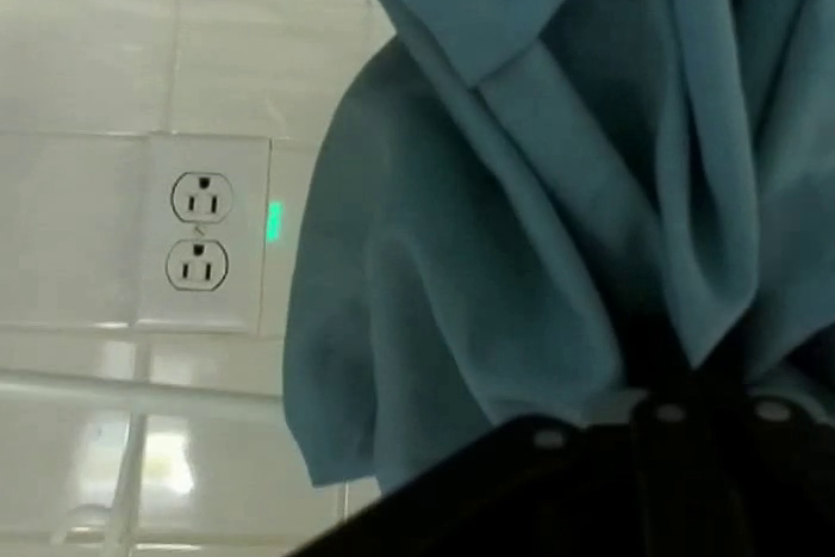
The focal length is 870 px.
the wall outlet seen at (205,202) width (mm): 66
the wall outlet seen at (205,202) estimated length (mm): 110
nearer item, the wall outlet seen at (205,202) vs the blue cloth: blue cloth
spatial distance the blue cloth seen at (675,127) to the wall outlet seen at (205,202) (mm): 403
